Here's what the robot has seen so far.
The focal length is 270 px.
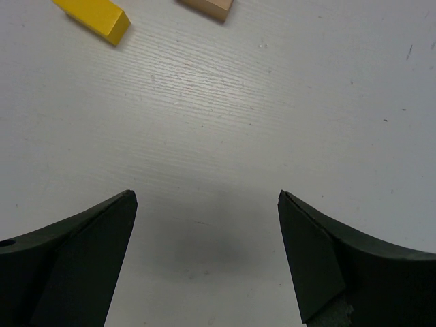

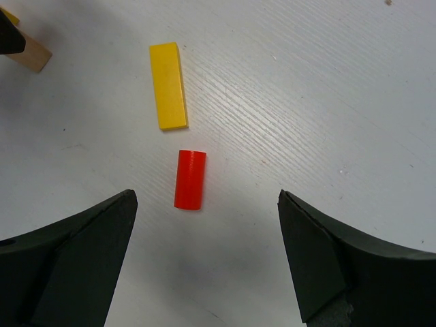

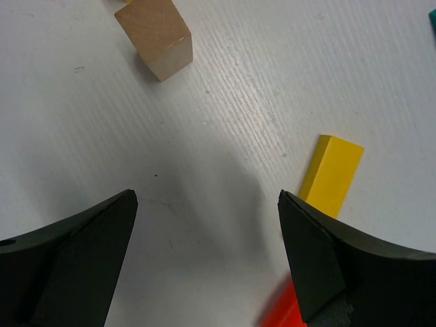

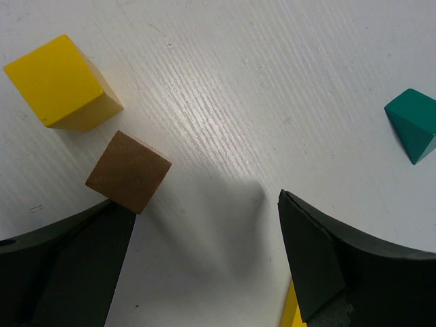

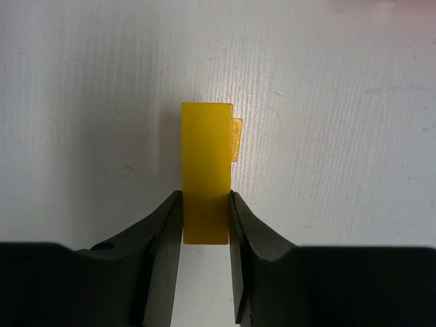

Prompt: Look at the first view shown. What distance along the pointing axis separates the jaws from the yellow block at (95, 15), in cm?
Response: about 14.3cm

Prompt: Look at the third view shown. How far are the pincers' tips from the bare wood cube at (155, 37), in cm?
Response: about 8.4cm

